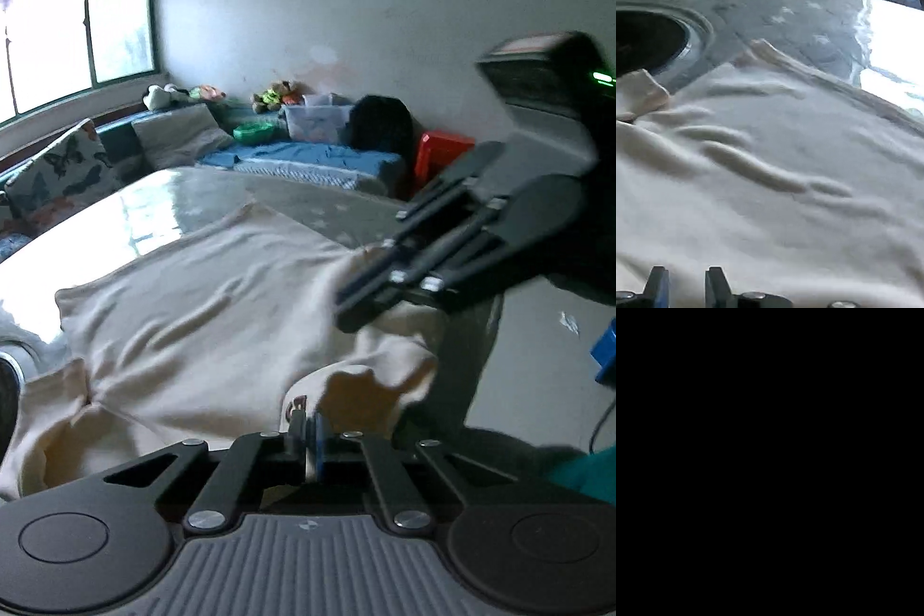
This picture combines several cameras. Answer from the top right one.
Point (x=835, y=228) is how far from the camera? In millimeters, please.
262 mm
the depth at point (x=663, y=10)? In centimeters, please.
55.8 cm
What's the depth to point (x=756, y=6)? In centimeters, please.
57.4 cm
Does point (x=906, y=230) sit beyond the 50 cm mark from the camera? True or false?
False
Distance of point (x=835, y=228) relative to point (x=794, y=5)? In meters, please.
0.418 m
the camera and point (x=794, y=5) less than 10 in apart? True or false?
False
